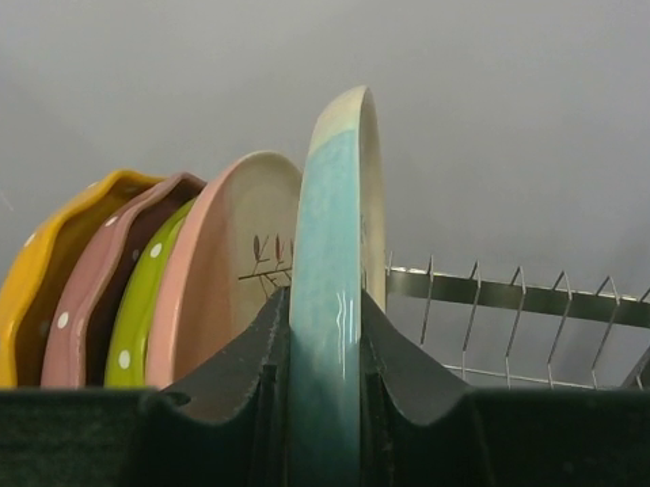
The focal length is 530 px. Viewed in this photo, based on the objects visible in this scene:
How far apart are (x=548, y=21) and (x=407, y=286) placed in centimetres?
21.1

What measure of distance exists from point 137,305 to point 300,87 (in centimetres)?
28.4

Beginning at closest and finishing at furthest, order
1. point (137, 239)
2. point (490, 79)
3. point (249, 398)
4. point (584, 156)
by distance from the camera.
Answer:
point (249, 398) < point (137, 239) < point (490, 79) < point (584, 156)

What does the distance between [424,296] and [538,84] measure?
0.181 metres

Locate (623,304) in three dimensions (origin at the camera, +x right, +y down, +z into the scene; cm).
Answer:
(20.7, 4.2, 36.6)

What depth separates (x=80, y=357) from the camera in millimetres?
197

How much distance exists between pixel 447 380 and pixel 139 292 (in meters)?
0.157

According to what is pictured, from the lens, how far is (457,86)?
1.341 feet

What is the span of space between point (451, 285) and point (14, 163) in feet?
1.616

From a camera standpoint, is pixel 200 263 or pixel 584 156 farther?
pixel 584 156

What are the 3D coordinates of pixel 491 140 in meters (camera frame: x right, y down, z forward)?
(0.137, -0.085, 0.435)

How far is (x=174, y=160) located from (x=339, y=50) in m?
0.212

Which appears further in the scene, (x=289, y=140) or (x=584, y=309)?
(x=289, y=140)

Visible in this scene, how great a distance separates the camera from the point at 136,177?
0.891ft

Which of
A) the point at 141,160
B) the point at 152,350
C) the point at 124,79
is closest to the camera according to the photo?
the point at 152,350

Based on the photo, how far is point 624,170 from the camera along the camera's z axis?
1.401 feet

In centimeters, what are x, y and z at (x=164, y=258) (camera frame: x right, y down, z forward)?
(-6.4, 0.6, 21.2)

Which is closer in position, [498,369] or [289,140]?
[289,140]

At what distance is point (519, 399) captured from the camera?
3.4 centimetres

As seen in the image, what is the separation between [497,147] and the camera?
438mm

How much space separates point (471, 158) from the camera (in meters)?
0.451

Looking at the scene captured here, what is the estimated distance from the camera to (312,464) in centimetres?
9.8

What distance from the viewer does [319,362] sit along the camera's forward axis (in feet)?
0.345
